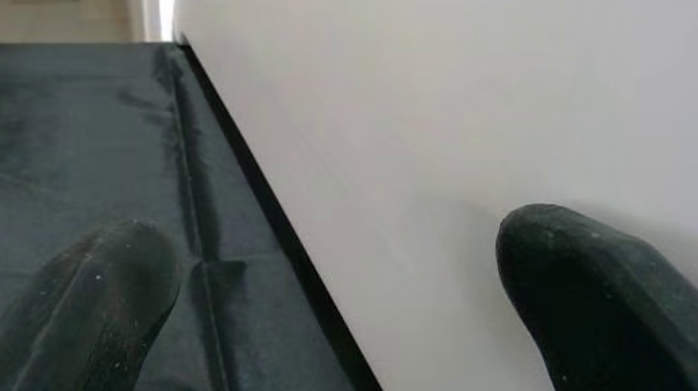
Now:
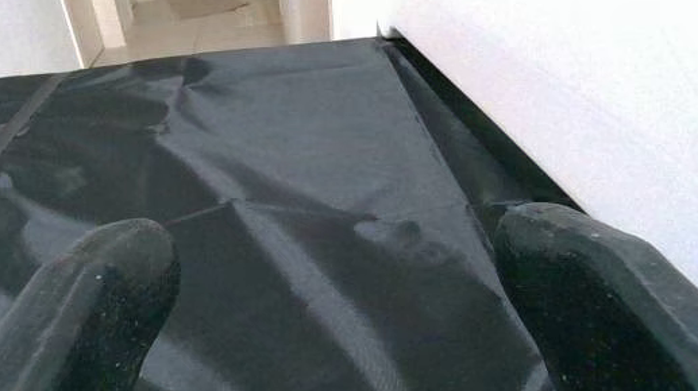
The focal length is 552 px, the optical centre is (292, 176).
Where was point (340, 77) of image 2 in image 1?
[106, 88]
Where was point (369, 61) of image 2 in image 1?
[147, 71]
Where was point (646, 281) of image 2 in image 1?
on the gripper
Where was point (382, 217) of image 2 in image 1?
hidden
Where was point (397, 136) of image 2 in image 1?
[143, 168]
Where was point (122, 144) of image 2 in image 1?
out of view
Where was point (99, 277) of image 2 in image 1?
on the gripper
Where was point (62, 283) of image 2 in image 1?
on the gripper
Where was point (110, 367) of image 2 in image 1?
on the gripper
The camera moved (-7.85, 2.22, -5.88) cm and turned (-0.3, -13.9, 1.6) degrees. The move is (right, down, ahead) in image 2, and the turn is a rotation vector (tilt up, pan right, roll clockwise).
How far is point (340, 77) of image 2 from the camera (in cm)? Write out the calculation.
In image 1: (106, 88)
Lens distortion: small
Without the rotation = (106, 88) rotated by (0.3, 13.9, -1.6) degrees = (244, 93)
Shift in x = 244 − 340 = -96 px
Pixels from centre = 244 − 292 = -48 px
Depth = (focal length × move right − pixels from centre × move ahead) / shift = (552 × (-7.85) − (-48) × (-5.88)) / (-96) = (-4333.2 − 282.24) / (-96) = -4615.44 / (-96) = 48.1 cm
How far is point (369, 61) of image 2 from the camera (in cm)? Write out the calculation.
In image 1: (147, 71)
Lens distortion: small
Without the rotation = (147, 71) rotated by (0.3, 13.9, -1.6) degrees = (281, 74)
Shift in x = 281 − 369 = -88 px
Pixels from centre = 281 − 292 = -11 px
Depth = (focal length × move right − pixels from centre × move ahead) / shift = (552 × (-7.85) − (-11) × (-5.88)) / (-88) = (-4333.2 − 64.68) / (-88) = -4397.88 / (-88) = 50.0 cm
